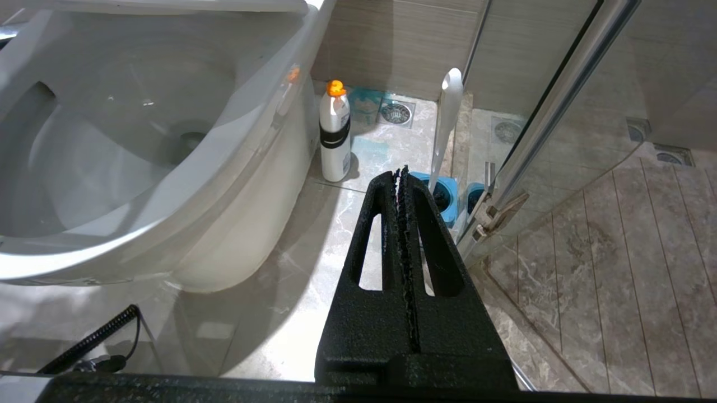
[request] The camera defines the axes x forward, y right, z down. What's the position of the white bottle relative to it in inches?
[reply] 27.1, -1.4, -4.8
